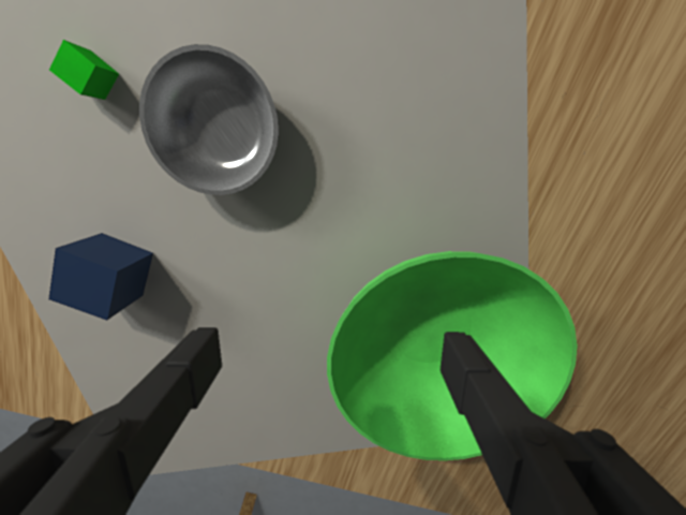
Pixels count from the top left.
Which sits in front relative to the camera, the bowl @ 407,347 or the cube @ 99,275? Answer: The cube.
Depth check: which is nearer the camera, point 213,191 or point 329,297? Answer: Point 213,191.
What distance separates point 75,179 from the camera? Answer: Approximately 24.2 cm.
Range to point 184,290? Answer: Approximately 26.9 cm.
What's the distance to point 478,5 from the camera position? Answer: Approximately 20.1 cm.
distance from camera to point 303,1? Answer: Approximately 20.2 cm.
